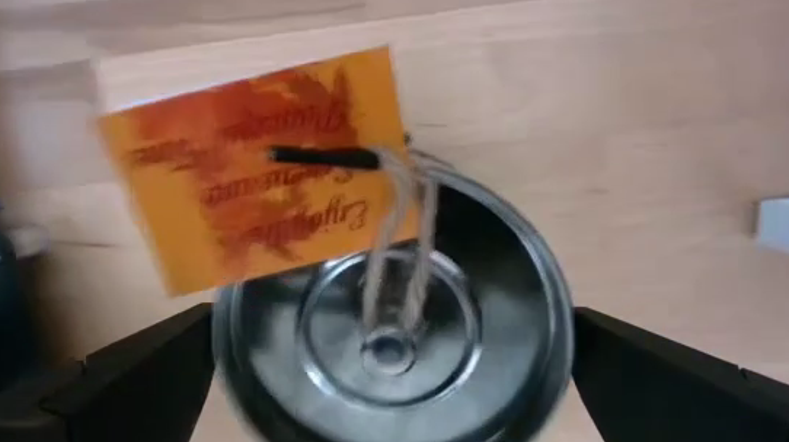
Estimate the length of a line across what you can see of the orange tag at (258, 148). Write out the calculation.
Real span ≈ 3.5 cm
Endpoints: (242, 81), (289, 268)
Span in pixels = √((289 - 242)² + (268 - 81)²) = 193 px
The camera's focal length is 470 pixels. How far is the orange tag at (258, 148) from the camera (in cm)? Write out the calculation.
Distance from the camera = focal length × real span / span in pixels = 470 × 3.5 / 193 = 8.5 cm
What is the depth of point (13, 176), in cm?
20.0
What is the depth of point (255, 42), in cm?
17.7
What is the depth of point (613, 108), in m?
0.17
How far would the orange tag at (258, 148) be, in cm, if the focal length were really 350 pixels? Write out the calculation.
Distance from the camera = focal length × real span / span in pixels = 350 × 3.5 / 193 = 6.3 cm
